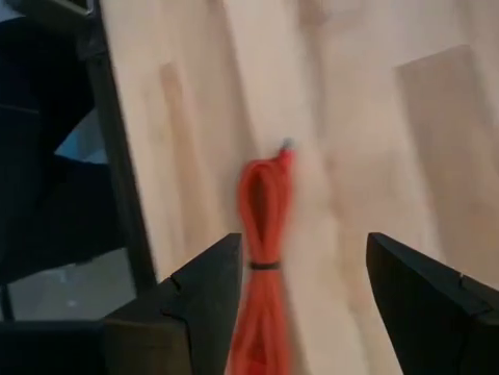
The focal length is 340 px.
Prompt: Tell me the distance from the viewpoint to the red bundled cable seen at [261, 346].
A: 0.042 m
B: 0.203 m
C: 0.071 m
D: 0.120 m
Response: B

